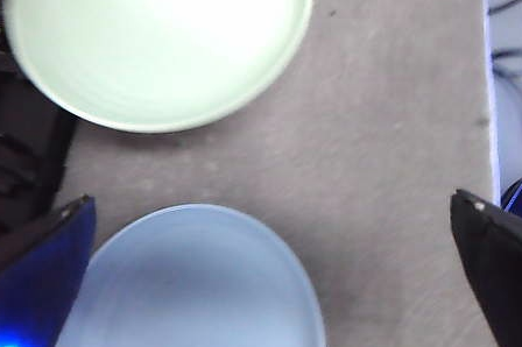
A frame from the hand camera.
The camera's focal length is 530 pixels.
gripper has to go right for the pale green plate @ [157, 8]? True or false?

false

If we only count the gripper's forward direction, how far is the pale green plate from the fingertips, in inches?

10.4 inches

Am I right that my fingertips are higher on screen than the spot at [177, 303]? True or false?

true

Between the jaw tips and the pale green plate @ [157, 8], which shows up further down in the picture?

the jaw tips

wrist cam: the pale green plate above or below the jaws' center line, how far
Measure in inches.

0.1 inches up

